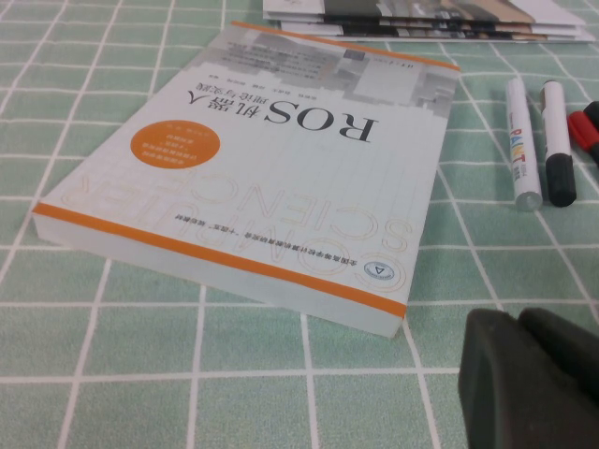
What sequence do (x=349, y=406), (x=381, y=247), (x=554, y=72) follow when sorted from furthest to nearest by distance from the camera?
1. (x=554, y=72)
2. (x=381, y=247)
3. (x=349, y=406)

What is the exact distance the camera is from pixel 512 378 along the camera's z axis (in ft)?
0.27

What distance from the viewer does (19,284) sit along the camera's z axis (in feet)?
0.90

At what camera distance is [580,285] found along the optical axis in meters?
0.30

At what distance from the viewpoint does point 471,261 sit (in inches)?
12.03

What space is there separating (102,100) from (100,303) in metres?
0.18

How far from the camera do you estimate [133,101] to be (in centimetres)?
39.9

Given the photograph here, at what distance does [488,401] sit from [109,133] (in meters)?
0.32

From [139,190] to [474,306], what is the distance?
0.18 m

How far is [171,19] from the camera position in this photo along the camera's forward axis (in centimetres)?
50.5

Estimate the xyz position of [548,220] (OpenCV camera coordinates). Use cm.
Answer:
(14.9, -0.7, 33.4)

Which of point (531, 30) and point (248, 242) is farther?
point (531, 30)

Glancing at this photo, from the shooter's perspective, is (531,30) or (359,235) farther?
(531,30)

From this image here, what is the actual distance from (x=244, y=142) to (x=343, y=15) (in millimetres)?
217

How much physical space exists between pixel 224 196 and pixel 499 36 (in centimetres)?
34.5

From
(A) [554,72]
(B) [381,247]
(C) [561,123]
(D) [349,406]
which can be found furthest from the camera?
(A) [554,72]

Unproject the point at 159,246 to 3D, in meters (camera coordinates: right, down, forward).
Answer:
(-0.065, 0.007, 0.275)

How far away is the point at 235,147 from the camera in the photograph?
1.114 feet

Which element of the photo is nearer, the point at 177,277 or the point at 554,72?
the point at 177,277

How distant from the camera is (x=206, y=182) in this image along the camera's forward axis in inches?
12.30

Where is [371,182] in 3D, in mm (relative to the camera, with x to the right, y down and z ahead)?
(44, -28, 323)

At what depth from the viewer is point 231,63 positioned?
41.9 cm

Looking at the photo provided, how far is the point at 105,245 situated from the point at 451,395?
17.9cm
